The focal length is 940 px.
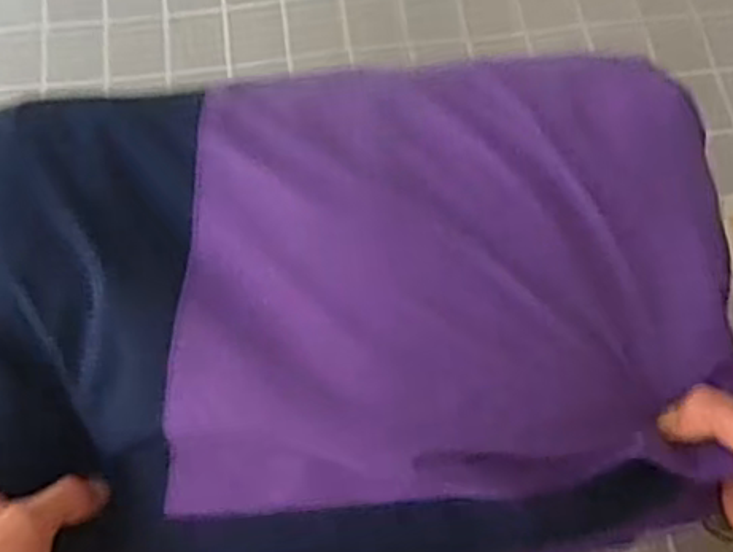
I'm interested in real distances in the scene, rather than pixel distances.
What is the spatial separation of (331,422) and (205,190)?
0.400 feet

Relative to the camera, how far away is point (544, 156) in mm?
447

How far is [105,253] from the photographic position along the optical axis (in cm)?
42.1

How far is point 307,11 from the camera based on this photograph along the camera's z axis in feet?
2.558

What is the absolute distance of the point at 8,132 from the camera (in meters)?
0.455

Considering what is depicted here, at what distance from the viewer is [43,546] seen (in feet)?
1.320

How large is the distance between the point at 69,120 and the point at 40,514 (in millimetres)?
190

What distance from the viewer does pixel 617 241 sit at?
17.17 inches

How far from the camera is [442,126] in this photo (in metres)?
0.454

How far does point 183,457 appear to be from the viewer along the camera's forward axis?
1.390ft

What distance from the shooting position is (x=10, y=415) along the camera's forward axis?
1.383 ft

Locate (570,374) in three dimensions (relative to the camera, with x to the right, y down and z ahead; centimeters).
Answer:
(9.1, 4.5, 42.7)

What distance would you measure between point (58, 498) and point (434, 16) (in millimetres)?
515

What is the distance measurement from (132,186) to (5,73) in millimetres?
356

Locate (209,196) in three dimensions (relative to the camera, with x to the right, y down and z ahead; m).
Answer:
(-0.073, -0.036, 0.432)

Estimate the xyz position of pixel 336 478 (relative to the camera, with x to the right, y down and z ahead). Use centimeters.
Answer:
(-1.4, 9.0, 41.1)

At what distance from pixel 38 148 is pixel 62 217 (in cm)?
4.4
